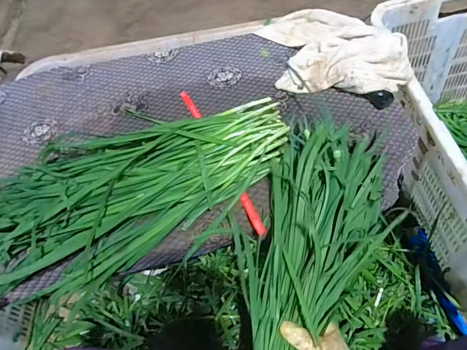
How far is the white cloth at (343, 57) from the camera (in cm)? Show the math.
Opposite edges: (255, 34), (404, 36)
True span ≈ 28.8 cm
Apparent span = √((404 - 255)² + (36 - 34)²) = 149 px
Focal length ≈ 340 px
Distance = focal length × true span / apparent span = 340 × 28.8 / 149 = 65.7 cm
